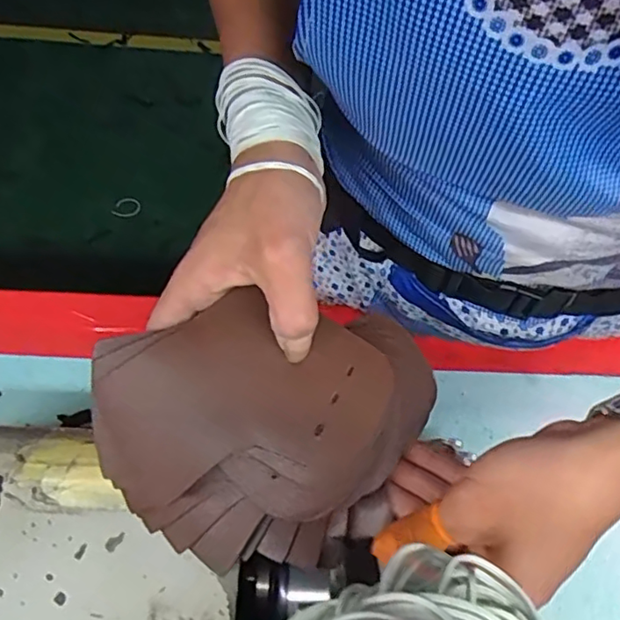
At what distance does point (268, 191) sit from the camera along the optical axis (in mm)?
273

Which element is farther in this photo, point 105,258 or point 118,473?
point 105,258

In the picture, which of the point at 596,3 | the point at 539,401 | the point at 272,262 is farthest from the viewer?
the point at 539,401

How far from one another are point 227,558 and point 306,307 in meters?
0.14

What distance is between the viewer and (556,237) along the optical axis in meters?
0.33

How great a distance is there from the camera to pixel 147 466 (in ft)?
0.90

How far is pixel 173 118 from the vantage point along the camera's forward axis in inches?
67.29

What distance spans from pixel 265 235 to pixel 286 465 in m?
0.11

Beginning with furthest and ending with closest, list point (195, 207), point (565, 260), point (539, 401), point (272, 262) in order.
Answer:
1. point (195, 207)
2. point (539, 401)
3. point (565, 260)
4. point (272, 262)

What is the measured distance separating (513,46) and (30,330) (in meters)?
0.43

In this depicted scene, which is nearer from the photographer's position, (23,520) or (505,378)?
(23,520)

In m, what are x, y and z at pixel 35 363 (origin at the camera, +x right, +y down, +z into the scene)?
(-0.228, 0.044, 0.491)

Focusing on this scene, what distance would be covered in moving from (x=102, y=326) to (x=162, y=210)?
0.97 meters

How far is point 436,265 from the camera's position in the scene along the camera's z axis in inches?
15.13

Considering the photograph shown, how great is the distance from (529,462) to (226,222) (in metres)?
0.17

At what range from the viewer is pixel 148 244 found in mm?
1370

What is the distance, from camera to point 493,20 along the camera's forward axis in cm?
20.9

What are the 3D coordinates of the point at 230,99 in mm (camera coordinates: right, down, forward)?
(-41, -109, 306)

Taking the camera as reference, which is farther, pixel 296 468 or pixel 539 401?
pixel 539 401

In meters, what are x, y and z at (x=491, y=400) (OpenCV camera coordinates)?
(0.151, 0.076, 0.490)

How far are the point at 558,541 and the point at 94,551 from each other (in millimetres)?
226

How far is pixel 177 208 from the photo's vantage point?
4.748 feet

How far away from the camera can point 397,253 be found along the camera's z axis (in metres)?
0.39
